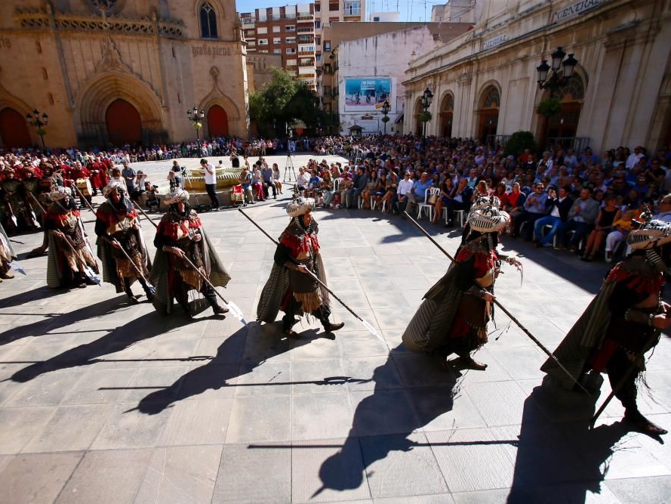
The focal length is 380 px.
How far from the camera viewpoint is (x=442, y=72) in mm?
24309

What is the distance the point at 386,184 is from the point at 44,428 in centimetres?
1025

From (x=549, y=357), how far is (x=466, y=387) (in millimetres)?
805

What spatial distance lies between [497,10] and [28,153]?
30027 mm

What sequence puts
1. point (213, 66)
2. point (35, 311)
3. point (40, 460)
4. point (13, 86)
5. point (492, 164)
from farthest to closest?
point (213, 66) > point (13, 86) > point (492, 164) > point (35, 311) > point (40, 460)

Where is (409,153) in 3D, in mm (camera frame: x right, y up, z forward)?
(3781, 5052, 19602)

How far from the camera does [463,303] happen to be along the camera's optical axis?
3.69m

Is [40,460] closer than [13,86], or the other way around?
[40,460]

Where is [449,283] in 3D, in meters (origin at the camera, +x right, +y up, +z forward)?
(1.12, -0.31, 3.77)

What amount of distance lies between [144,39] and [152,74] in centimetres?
259

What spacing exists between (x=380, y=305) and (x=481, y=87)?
18054 millimetres

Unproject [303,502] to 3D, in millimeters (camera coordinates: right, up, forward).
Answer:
(-227, -1770, 2654)

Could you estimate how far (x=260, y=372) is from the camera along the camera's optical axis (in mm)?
4033

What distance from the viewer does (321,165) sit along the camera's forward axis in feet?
49.3

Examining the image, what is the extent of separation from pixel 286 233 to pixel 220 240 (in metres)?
5.02

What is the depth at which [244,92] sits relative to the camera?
35170 mm

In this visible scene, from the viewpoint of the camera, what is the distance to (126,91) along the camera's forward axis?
31.0m

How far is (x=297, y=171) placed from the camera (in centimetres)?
2217

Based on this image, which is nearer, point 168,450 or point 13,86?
point 168,450

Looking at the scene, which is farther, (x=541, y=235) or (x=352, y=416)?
(x=541, y=235)

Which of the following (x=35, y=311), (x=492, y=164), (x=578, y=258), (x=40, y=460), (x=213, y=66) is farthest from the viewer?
(x=213, y=66)

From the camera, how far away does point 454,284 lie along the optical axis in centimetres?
370

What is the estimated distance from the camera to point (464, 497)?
273 cm
